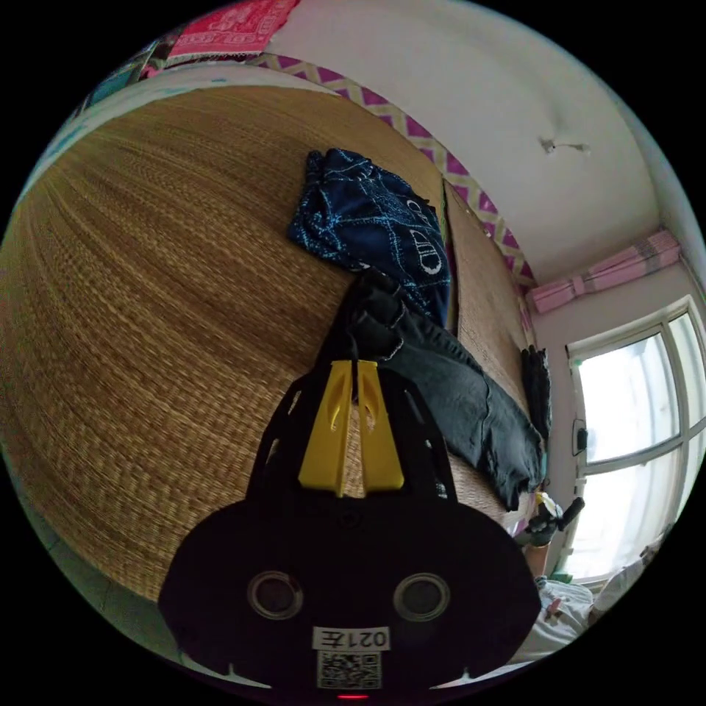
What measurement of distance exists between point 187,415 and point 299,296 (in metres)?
0.153

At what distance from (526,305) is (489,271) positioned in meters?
1.350

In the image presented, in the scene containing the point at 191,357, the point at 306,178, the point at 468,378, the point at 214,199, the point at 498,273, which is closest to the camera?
the point at 191,357

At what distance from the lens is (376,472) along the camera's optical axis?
0.212 ft

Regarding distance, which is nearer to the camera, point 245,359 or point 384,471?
point 384,471

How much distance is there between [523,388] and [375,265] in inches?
35.22

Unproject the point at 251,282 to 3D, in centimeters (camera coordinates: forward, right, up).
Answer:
(18.0, -10.2, 7.4)

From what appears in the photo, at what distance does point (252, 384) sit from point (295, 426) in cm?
10.3

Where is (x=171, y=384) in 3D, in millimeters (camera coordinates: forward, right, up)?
(122, -141, -20)

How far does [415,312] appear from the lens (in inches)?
11.02

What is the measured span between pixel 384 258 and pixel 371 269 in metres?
0.041

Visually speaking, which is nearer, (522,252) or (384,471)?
(384,471)

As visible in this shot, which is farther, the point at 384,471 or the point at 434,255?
the point at 434,255

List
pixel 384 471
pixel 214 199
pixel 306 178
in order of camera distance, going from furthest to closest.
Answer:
1. pixel 306 178
2. pixel 214 199
3. pixel 384 471

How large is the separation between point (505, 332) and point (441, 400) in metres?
0.671

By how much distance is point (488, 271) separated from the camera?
2.792ft

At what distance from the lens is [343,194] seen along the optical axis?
236mm

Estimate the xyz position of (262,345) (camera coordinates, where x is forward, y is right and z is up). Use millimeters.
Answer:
(174, -83, 12)

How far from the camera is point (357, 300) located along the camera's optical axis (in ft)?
0.772

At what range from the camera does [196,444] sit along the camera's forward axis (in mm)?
123

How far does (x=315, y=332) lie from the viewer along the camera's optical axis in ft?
0.683

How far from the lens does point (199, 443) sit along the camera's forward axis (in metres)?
0.124

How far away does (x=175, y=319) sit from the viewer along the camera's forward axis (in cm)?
13.3
